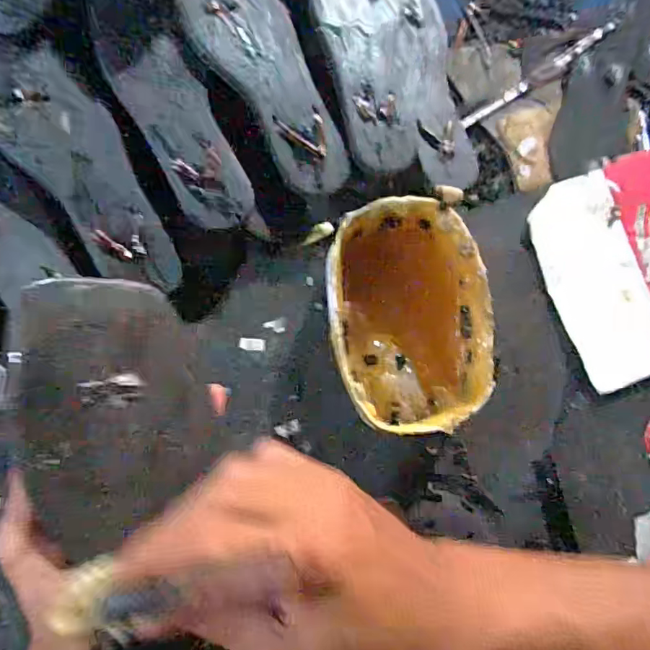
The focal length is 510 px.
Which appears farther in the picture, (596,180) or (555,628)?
(596,180)

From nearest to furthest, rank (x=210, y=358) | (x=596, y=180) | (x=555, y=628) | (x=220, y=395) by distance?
(x=555, y=628)
(x=220, y=395)
(x=210, y=358)
(x=596, y=180)

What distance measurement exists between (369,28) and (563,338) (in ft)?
1.164

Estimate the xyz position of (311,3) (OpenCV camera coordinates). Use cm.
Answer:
(-1.2, -28.9, 48.8)

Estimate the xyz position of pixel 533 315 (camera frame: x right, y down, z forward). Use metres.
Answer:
(0.218, -0.009, 0.530)

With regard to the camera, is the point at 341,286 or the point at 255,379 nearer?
the point at 341,286

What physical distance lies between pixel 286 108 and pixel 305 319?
7.57 inches

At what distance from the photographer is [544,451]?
511mm

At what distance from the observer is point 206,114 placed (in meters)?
0.471

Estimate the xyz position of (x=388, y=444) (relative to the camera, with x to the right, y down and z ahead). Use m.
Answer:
(0.062, 0.116, 0.487)

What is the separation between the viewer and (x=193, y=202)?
47.3 cm

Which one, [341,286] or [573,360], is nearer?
[341,286]

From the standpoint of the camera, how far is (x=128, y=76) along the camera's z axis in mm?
461

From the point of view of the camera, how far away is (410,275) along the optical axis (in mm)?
453

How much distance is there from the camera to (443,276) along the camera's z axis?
0.446 meters

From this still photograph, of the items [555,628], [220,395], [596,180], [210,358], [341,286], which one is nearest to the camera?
[555,628]

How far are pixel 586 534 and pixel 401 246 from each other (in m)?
0.342

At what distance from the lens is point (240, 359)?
19.72 inches

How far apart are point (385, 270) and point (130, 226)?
0.735 ft

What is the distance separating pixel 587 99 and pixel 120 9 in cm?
46.7

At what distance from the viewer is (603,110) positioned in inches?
22.43

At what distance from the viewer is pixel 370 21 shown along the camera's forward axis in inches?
19.48
